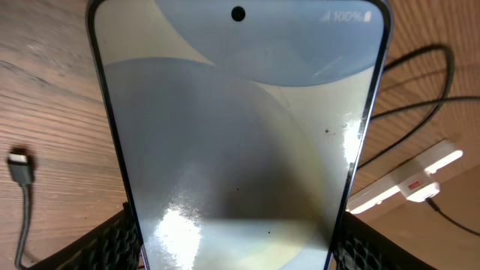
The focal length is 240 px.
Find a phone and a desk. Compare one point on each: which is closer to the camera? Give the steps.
Phone: at (236, 112), depth ≈ 6.9 cm
Desk: at (52, 82), depth ≈ 12.1 cm
Comparison: 6.9 < 12.1
Answer: phone
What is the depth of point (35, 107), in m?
0.13
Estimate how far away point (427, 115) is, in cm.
29.9
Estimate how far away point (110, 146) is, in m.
0.17
